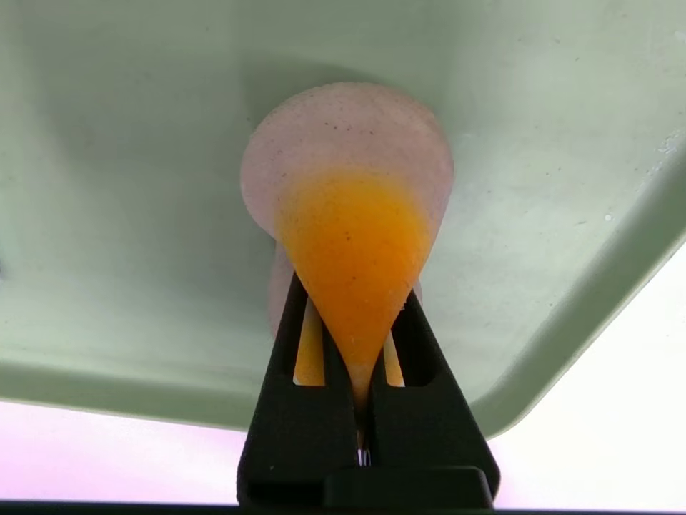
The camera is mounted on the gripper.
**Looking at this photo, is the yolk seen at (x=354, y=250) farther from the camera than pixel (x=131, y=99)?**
no

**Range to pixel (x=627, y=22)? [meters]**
About 0.104 m from the camera.

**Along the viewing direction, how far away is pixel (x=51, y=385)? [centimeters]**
Looks like 16.5 cm.

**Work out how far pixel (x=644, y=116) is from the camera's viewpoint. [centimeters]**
I'd estimate 11.7 cm.

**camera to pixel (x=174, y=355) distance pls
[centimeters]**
It's roughly 16.3 cm from the lens.

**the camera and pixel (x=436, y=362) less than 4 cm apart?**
no

